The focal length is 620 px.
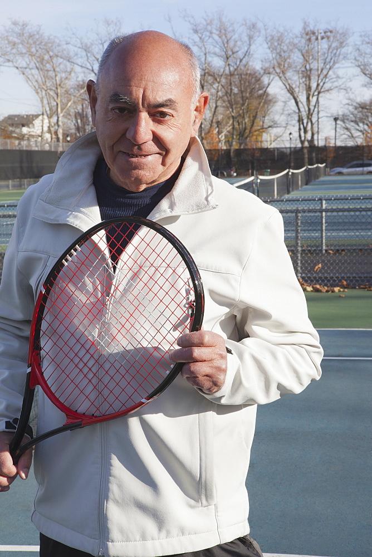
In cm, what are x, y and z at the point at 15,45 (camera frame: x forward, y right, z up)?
(5134, -1416, 1929)

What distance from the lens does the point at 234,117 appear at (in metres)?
54.8

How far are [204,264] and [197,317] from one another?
0.65 ft

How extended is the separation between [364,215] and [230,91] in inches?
1429

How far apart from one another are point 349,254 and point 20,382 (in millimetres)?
11760

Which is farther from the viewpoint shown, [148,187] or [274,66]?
[274,66]

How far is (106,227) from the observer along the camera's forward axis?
176cm

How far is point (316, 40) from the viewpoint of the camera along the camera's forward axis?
46406 millimetres

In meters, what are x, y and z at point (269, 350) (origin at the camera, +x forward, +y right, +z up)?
(1.71, 0.23, -0.20)

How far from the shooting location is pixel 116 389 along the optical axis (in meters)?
1.71

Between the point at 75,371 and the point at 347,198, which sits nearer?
the point at 75,371

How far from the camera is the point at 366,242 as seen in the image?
51.0 ft

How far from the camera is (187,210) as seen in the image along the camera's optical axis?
68.1 inches

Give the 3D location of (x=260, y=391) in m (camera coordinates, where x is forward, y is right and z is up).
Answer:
(1.68, 0.20, -0.31)

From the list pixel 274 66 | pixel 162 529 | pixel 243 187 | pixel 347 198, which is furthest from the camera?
pixel 274 66

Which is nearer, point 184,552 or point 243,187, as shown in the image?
point 184,552

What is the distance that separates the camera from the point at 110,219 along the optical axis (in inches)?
67.9

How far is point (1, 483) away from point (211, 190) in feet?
3.33

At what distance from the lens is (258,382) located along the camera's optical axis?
1.68 m

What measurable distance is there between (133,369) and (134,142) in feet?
2.06

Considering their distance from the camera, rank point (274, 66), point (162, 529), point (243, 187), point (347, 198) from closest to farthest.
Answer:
point (162, 529), point (347, 198), point (243, 187), point (274, 66)

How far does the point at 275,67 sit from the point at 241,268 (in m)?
51.0

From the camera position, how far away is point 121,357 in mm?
1701
